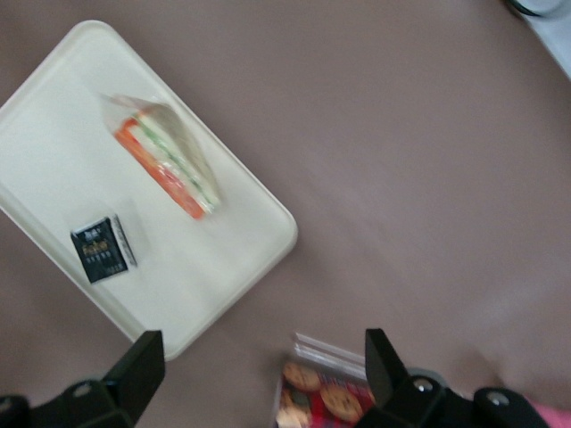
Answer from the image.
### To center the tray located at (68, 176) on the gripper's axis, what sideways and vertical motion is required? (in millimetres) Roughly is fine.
280 millimeters to the left and 66 millimeters up, roughly.

